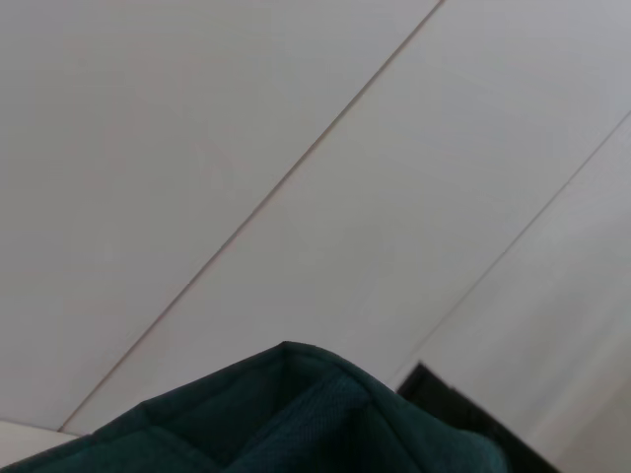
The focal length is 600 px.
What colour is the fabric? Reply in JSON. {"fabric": "dark green"}
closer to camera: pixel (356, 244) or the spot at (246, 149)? the spot at (246, 149)
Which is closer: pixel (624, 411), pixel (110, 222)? pixel (110, 222)
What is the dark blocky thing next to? It is next to the dark green fabric, at the lower right.
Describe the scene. A plain, pale grey-white surface fills most of the view, crossed by diagonal seams. Dark teal-green fabric is bunched up along the bottom edge, with a blurry black object beside it at the lower right.
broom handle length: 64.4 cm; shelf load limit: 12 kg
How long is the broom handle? 64.4 cm
